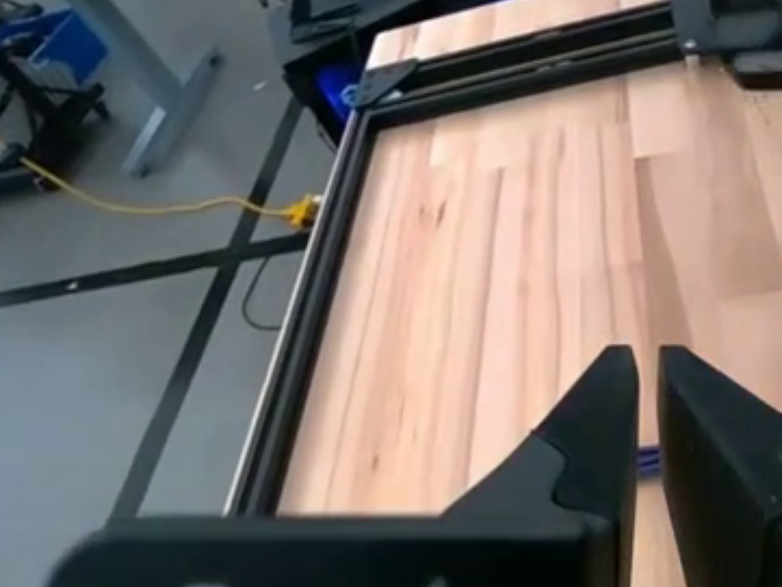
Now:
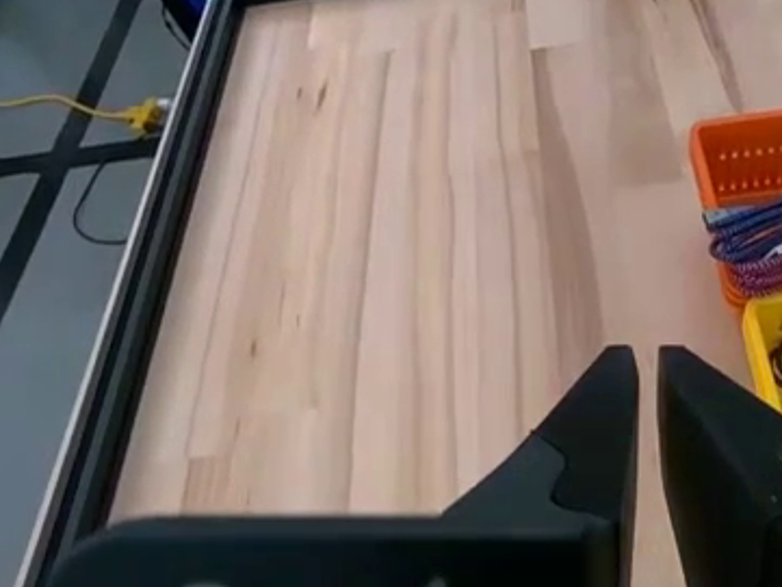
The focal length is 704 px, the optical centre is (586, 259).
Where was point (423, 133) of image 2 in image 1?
[532, 246]
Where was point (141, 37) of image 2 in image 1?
[301, 142]
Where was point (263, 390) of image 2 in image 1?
[381, 504]
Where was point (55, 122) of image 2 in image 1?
[231, 221]
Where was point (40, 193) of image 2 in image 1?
[217, 285]
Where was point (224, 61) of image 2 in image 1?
[358, 181]
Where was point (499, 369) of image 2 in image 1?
hidden
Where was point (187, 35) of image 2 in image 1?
[336, 145]
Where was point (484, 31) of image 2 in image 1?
[590, 143]
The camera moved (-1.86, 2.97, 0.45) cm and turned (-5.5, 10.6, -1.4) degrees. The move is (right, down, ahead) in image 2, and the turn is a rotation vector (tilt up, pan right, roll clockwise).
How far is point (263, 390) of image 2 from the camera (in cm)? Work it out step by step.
In image 1: (381, 504)
Lens distortion: small
Corrected for the turn = (381, 504) rotated by (5.5, -10.6, 1.4) degrees = (233, 439)
Shift in y = 439 - 390 = 49 px
Pixels from centre = 439 - 259 = 180 px
Depth = (focal length × move down - pixels from centre × move ahead) / shift = (704 × 2.97 - 180 × 0.45) / 49 = (2090.88 - 81) / 49 = 2009.88 / 49 = 41.0 cm
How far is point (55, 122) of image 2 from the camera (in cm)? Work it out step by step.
In image 1: (231, 221)
Lens distortion: too large to triangulate
Depth by eye ≈ 186.5 cm
